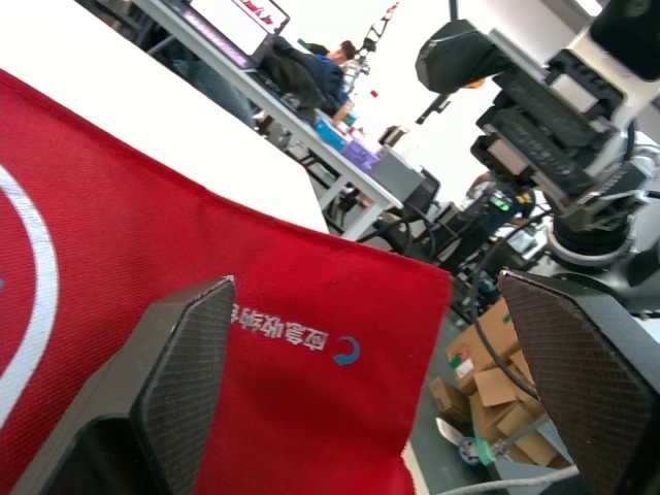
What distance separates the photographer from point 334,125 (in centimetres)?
109.8

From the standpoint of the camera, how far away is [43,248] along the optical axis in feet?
0.309

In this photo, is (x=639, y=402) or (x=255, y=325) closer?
(x=639, y=402)

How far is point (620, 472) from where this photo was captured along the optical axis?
0.206 feet

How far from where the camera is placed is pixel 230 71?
40.85 inches

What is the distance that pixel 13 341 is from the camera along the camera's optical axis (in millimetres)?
80

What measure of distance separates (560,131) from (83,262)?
0.183m

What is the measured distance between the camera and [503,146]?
0.605ft

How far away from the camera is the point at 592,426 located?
6.8 centimetres

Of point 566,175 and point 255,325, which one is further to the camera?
point 566,175

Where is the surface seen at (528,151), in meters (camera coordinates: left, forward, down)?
(-0.087, 0.179, -0.044)

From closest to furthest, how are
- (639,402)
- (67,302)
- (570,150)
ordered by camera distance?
(639,402), (67,302), (570,150)

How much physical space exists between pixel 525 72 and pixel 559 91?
16 millimetres

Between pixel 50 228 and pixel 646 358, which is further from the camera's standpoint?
pixel 50 228

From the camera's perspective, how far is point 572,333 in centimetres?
7.3

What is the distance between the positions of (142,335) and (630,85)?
0.209 meters

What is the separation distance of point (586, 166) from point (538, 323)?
124 millimetres

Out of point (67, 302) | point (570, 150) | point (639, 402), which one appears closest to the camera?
point (639, 402)

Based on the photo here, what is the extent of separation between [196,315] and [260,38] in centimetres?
121.8

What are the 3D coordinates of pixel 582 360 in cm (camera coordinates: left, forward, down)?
(-4.4, 7.1, 1.9)

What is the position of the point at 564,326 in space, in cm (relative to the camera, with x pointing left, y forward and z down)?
(-4.4, 7.6, 1.4)

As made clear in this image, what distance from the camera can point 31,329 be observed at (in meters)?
0.083

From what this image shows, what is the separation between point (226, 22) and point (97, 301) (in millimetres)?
1215
